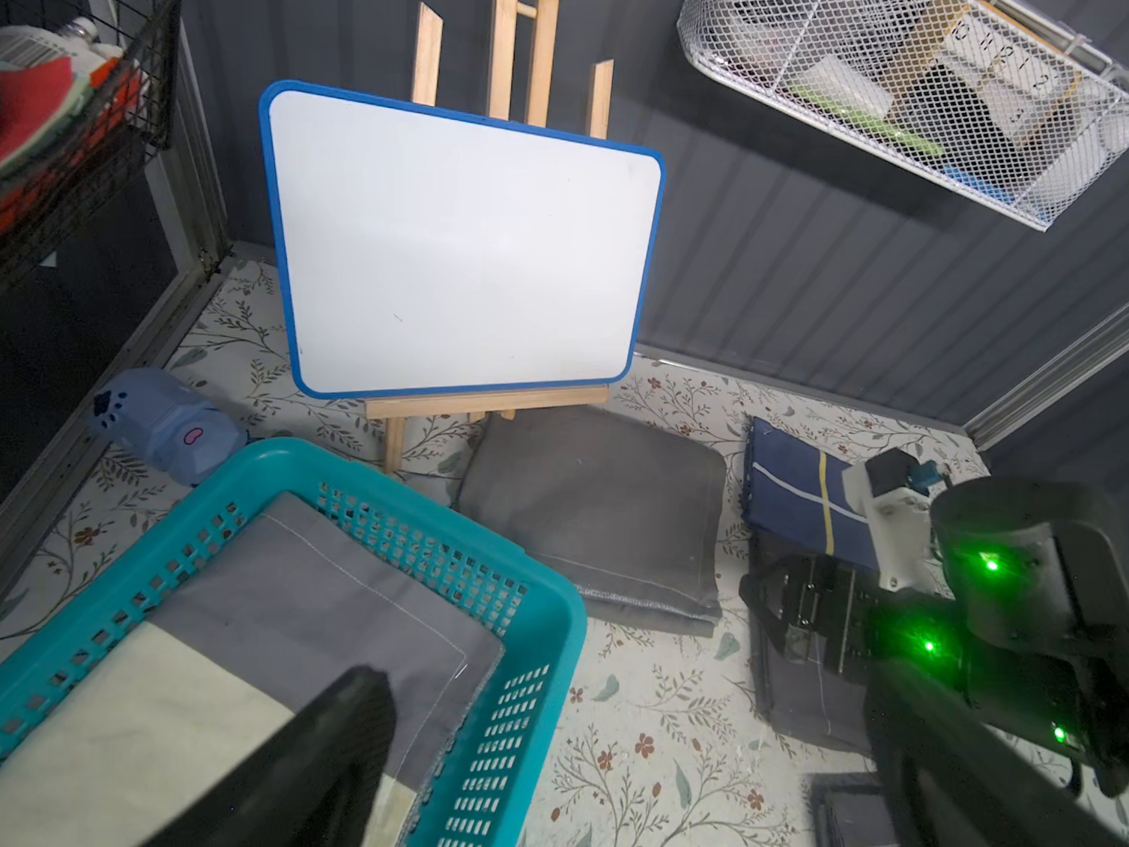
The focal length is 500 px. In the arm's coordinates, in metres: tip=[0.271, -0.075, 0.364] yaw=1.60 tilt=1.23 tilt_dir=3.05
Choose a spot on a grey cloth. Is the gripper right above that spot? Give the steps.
Grey cloth: at (597, 489)
Spot straight below the gripper: (469, 831)
Gap right in the picture ≈ 0.074 m
Gap up in the picture ≈ 0.249 m
Picture right, in the arm's axes = (cos(yaw), sin(yaw)) = (cos(1.60), sin(1.60)) = (-0.029, 1.000)
Picture up, in the arm's axes = (-sin(yaw), cos(yaw)) = (-1.000, -0.029)
Move = gap right × picture right + gap up × picture up = 0.074 × (-0.029, 1.000) + 0.249 × (-1.000, -0.029) = (-0.251, 0.067) m
Target = tip + move = (0.271, -0.075) + (-0.251, 0.067) = (0.020, -0.008) m
Length of the move = √((-0.251)² + 0.067²) = 0.260 m
Lined up (within 0.02 m)? 0.260 ≥ 0.02, so no
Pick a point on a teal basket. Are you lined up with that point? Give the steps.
Teal basket: at (472, 567)
Spot straight below the gripper: (469, 831)
Gap right in the picture ≈ -0.028 m
Gap up in the picture ≈ 0.144 m
Picture right, in the arm's axes = (cos(yaw), sin(yaw)) = (cos(1.60), sin(1.60)) = (-0.029, 1.000)
Picture up, in the arm's axes = (-sin(yaw), cos(yaw)) = (-1.000, -0.029)
Move = gap right × picture right + gap up × picture up = -0.028 × (-0.029, 1.000) + 0.144 × (-1.000, -0.029) = (-0.143, -0.032) m
Target = tip + move = (0.271, -0.075) + (-0.143, -0.032) = (0.128, -0.107) m
Length of the move = √((-0.143)² + (-0.032)²) = 0.147 m
Lined up (within 0.02 m)? 0.147 ≥ 0.02, so no
